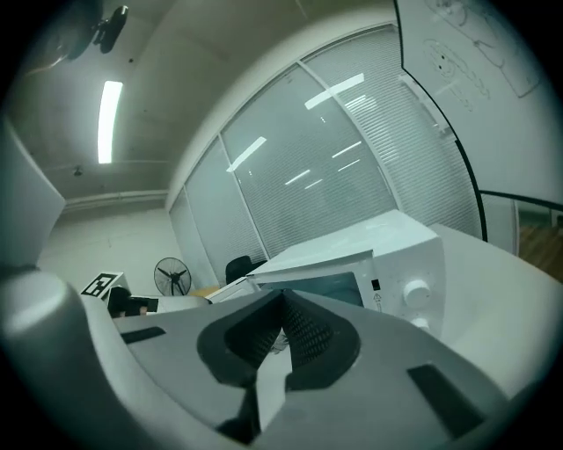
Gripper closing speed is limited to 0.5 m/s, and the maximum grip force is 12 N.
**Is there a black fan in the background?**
Yes, there is.

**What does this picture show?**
It shows a fisheye view from a gripper facing a white microwave in an office-like room with glass partitions.

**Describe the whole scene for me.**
A gripper with dark, textured fingers points toward a white microwave with round knobs in an indoor room. Behind it are large glass partitions with blinds, a black fan and a pale wall. A whiteboard with drawings is at the upper right, and a long light is lit on the ceiling.

**What's nearer the camera in this picture, the spot at pixel [249, 267] or the microwave near [387, 256]?**
the microwave near [387, 256]

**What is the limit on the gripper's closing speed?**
0.5 m/s

